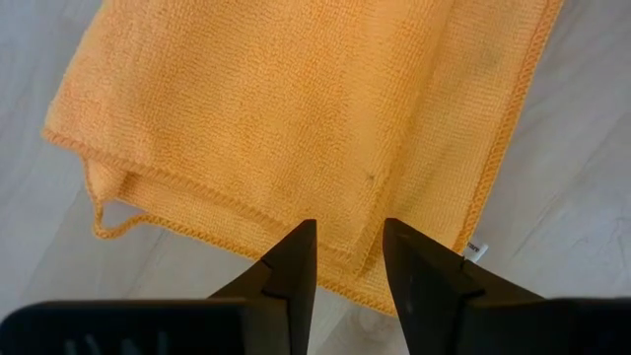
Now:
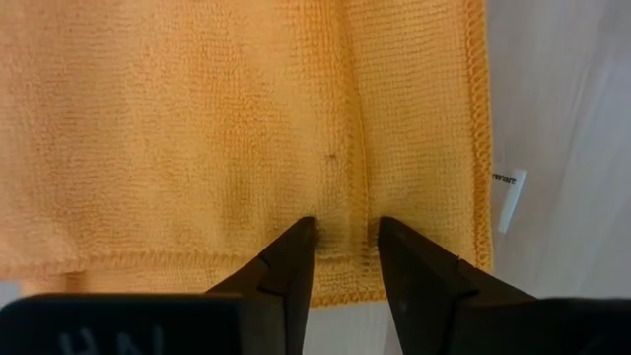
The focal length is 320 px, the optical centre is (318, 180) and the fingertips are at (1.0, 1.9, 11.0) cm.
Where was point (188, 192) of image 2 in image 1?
[255, 155]
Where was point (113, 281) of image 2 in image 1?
[157, 193]
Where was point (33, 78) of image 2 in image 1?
[186, 25]
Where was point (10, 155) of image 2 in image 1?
[143, 71]
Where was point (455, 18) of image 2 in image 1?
[493, 125]
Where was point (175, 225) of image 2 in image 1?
[232, 174]
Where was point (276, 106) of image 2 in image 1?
[348, 125]
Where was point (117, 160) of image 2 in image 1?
[211, 107]
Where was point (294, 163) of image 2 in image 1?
[342, 170]
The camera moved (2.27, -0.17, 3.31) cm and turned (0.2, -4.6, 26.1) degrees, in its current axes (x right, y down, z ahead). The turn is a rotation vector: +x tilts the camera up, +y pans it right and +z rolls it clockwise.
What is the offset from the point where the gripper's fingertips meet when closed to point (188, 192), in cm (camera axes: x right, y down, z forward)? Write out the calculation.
In image 1: (255, 155)
Lens distortion: small
Corrected for the turn = (255, 155) rotated by (-0.2, 4.6, -26.1) degrees = (276, 181)
Shift in x = 276 − 188 = 88 px
Pixels from centre = 276 − 318 = -42 px
Depth = (focal length × move right − pixels from centre × move ahead) / shift = (320 × 2.27 − (-42) × 3.31) / 88 = (726.4 − (-139.02)) / 88 = 865.42 / 88 = 9.8 cm
Right of the camera = (x − centre x) × depth / focal length = (188 − 318) × 9.8 / 320 = -4.0 cm
Down from the camera = (y − centre y) × depth / focal length = (192 − 180) × 9.8 / 320 = 0.4 cm
From the fingertips = (right, down, depth) − fingertips = (-4.0, 0.4, 9.8) − (1.0, 1.9, 11.0) = (-5.0, -1.5, -1.2) cm
Is that point where the fingertips would close? no
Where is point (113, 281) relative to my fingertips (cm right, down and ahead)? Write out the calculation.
In image 1: (157, 193)
Lens distortion: small
Corrected for the turn = (157, 193) rotated by (-0.2, 4.6, -26.1) degrees = (208, 255)
Shift in x = 208 − 113 = 95 px
Pixels from centre = 208 − 318 = -110 px
Depth = (focal length × move right − pixels from centre × move ahead) / shift = (320 × 2.27 − (-110) × 3.31) / 95 = (726.4 − (-364.1)) / 95 = 1090.5 / 95 = 11.5 cm
Right of the camera = (x − centre x) × depth / focal length = (113 − 318) × 11.5 / 320 = -7.4 cm
Down from the camera = (y − centre y) × depth / focal length = (281 − 180) × 11.5 / 320 = 3.6 cm
From the fingertips = (right, down, depth) − fingertips = (-7.4, 3.6, 11.5) − (1.0, 1.9, 11.0) = (-8.4, 1.7, 0.5) cm
Is that point where the fingertips would close? no
